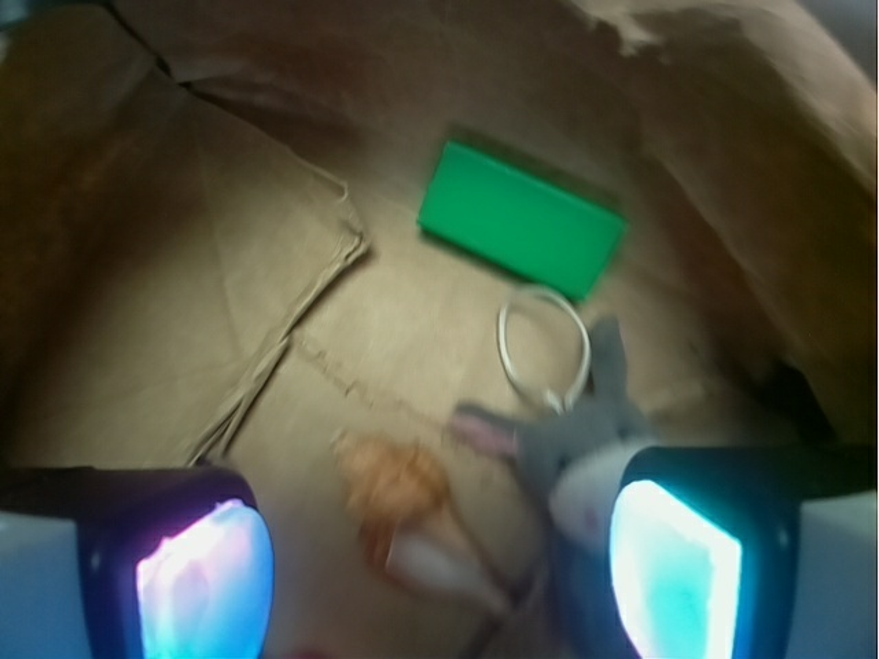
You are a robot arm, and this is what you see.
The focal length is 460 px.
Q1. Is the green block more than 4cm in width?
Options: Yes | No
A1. No

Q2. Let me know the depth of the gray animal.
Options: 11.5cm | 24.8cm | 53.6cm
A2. 11.5cm

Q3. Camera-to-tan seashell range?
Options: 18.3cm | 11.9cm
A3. 11.9cm

